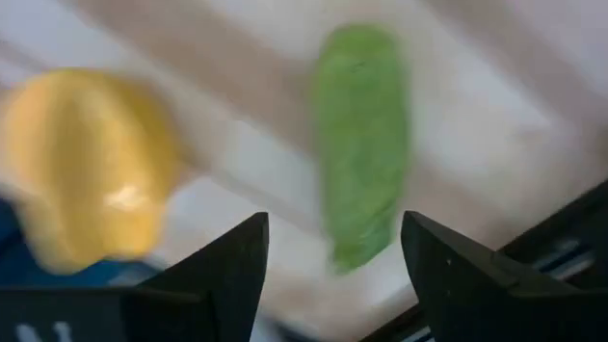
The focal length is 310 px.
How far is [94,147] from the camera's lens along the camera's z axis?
13.9 cm

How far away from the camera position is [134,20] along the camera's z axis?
5.71 inches

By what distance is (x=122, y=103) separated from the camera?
13.7cm

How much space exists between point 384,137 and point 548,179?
0.099m

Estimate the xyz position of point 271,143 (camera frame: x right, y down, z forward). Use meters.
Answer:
(-0.018, -0.015, 0.173)

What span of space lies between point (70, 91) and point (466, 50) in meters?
0.170

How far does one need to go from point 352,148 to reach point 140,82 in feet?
0.372

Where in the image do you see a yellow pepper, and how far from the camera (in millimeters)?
(87, 166), 141 millimeters

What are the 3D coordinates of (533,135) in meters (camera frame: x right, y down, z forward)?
(0.115, -0.018, 0.155)

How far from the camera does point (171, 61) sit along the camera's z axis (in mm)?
154

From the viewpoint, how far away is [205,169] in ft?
0.616

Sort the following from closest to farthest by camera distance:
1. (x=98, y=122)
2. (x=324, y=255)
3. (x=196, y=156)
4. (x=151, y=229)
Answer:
(x=98, y=122) < (x=151, y=229) < (x=196, y=156) < (x=324, y=255)

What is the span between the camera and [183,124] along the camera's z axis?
17.2cm

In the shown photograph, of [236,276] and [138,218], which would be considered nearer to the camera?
[236,276]

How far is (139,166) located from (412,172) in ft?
0.456

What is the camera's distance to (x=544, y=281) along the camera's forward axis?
6.1 cm

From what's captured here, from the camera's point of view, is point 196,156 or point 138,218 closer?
point 138,218

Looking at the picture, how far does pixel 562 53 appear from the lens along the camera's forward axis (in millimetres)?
134
